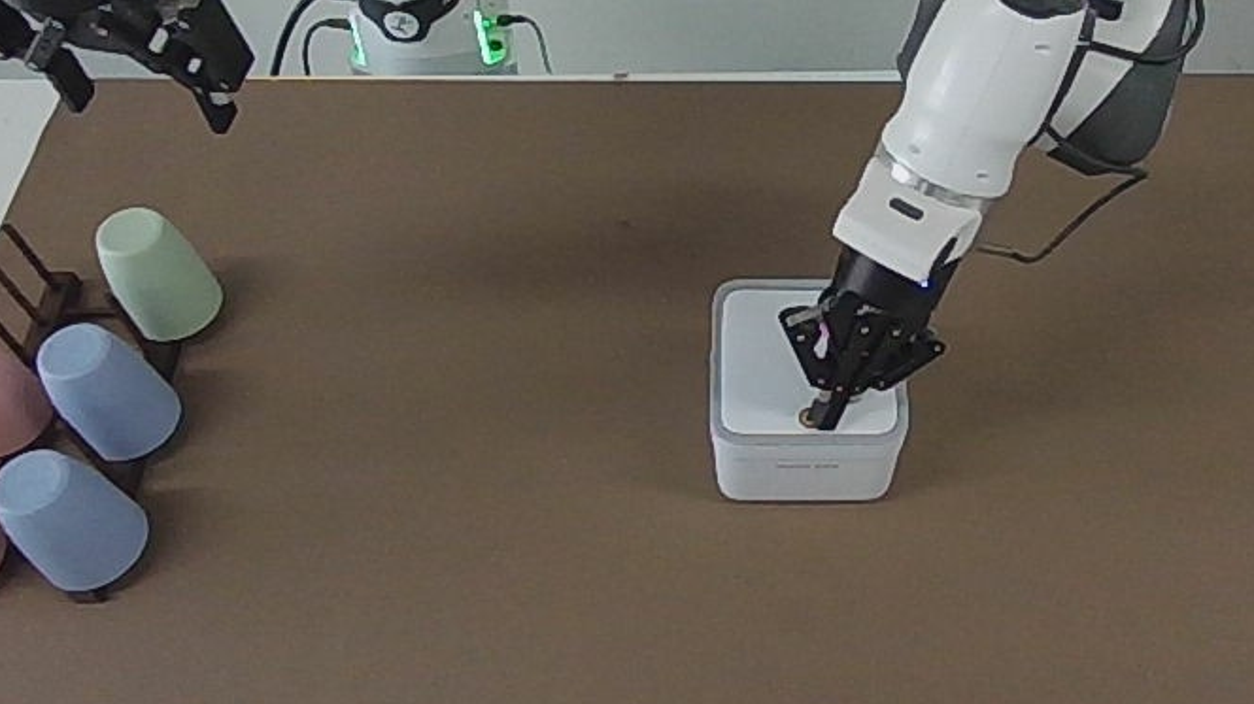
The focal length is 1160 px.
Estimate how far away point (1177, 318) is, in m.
1.07
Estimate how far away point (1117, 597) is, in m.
0.91
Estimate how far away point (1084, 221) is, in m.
1.14
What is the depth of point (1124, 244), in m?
1.12
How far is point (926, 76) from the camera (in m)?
0.69
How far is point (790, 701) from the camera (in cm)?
86.1
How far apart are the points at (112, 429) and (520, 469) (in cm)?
31.5
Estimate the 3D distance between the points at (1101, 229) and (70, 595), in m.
0.94
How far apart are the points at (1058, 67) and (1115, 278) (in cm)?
46.6
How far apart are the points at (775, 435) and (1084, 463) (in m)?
0.29
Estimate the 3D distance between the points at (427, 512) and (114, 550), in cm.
22.6
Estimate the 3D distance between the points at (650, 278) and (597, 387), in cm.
12.6
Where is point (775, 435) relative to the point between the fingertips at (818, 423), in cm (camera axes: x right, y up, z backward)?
-3.2, -0.8, 0.0
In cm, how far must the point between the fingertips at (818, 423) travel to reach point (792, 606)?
15.4
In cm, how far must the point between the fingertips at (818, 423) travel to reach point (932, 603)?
17.6
